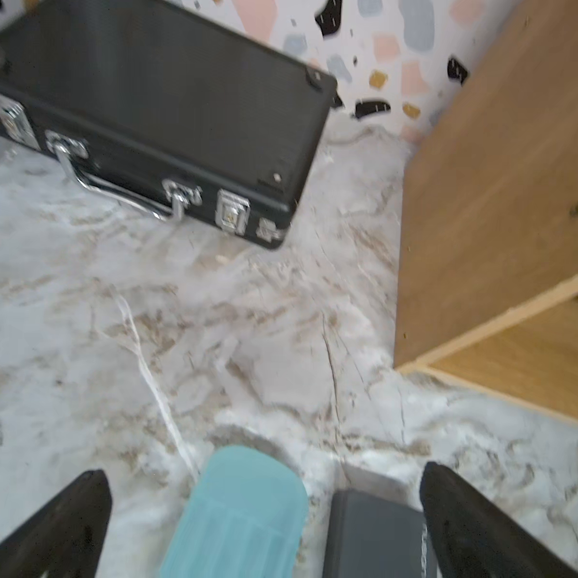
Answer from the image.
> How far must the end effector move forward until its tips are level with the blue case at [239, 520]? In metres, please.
0.06 metres.
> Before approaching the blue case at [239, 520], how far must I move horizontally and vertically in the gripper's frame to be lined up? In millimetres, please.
Left by 17 millimetres, down by 126 millimetres.
